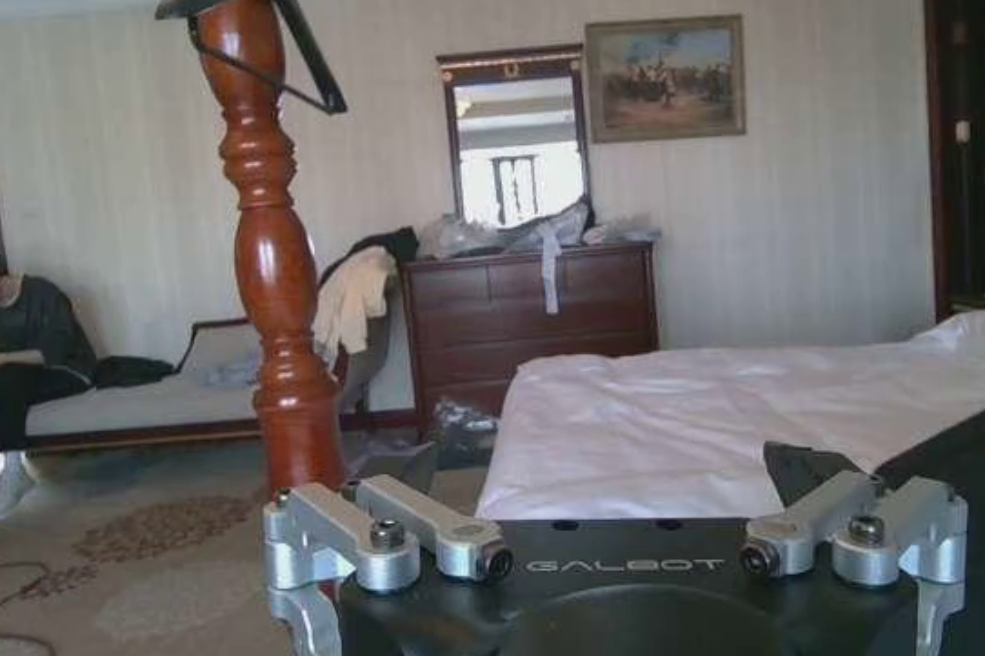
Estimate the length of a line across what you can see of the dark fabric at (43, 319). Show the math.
True size ≈ 30.2 cm
Opposite edges: (34, 349), (54, 285)
Size in the image = √((54 − 34)² + (349 − 285)²) = 67 px
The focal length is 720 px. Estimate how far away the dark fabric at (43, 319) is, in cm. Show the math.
Depth = focal length × true size ÷ size in the image = 720 × 30.2 ÷ 67 = 324.5 cm
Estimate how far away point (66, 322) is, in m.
3.284
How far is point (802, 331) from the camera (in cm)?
389.0
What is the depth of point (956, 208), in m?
3.726
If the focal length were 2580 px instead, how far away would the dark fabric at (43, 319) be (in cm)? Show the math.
Depth = focal length × true size ÷ size in the image = 2580 × 30.2 ÷ 67 = 1162.9 cm
